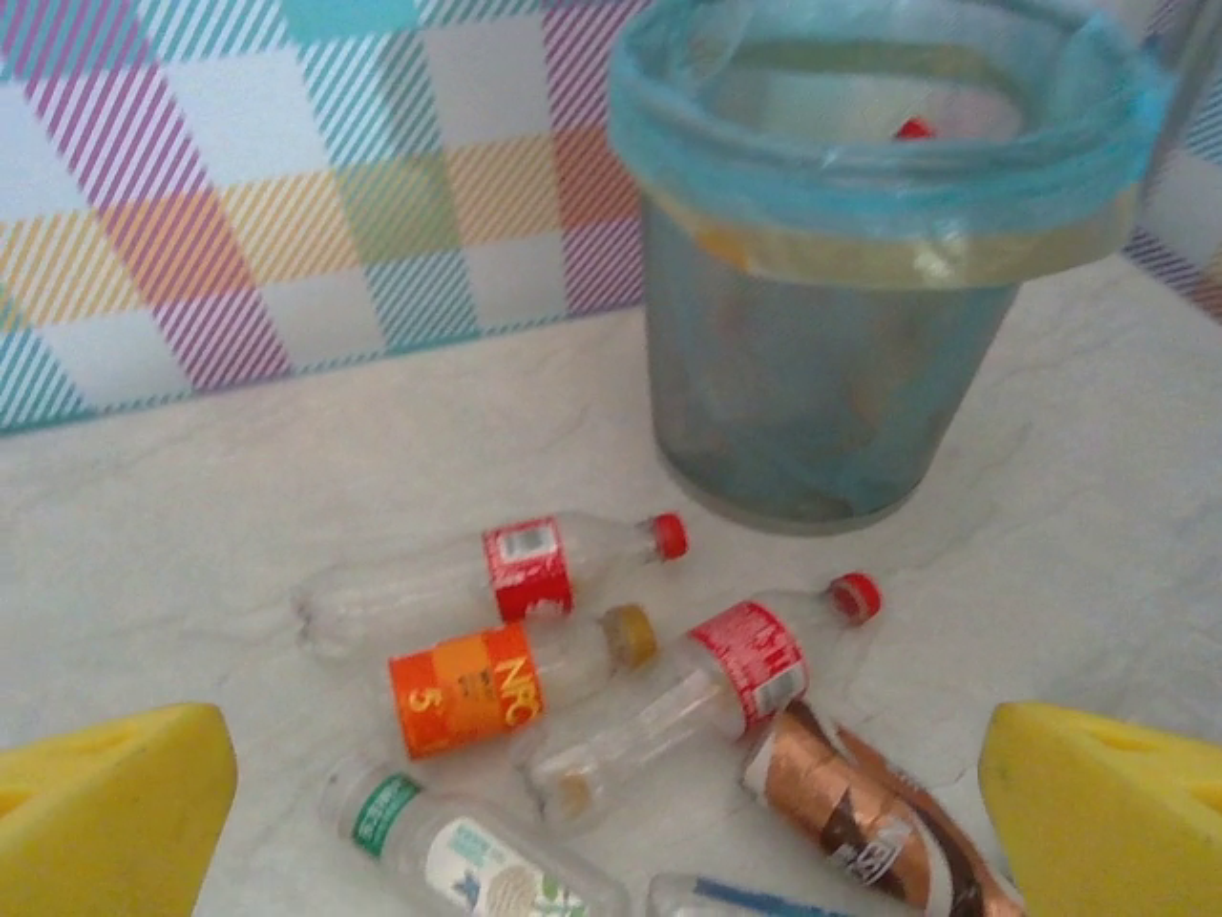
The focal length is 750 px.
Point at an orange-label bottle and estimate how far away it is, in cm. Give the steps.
Position in the image: (472, 688)
Edge pixels: (398, 710), (535, 670)
Apparent size = √((535 - 398)² + (710 - 670)²) = 143 px
Actual size ≈ 7.4 cm
Distance from the camera = focal length × actual size / apparent size = 750 × 7.4 / 143 = 38.8 cm
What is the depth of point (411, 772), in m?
0.421
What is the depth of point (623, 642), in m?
0.433
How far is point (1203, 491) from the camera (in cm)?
53.8
